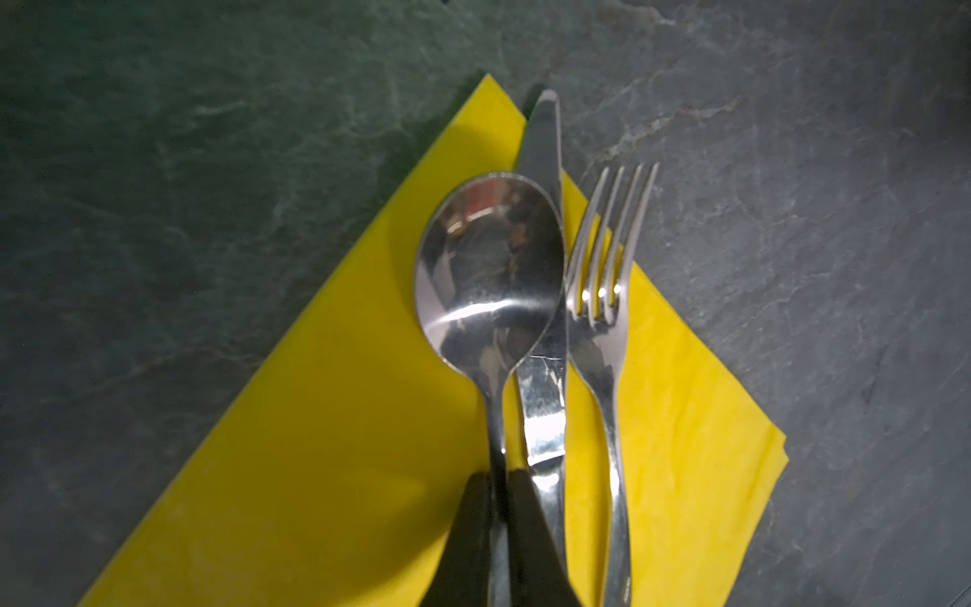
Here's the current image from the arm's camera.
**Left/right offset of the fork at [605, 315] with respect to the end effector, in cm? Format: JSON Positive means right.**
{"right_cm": 3.4}

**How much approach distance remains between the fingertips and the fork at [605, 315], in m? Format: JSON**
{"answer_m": 0.026}

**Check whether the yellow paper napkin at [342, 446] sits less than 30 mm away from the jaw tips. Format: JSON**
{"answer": false}

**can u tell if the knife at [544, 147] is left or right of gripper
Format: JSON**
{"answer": "right"}

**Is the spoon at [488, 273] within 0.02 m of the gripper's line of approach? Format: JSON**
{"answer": false}

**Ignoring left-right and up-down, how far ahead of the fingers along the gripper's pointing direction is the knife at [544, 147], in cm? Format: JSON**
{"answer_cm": 3.0}

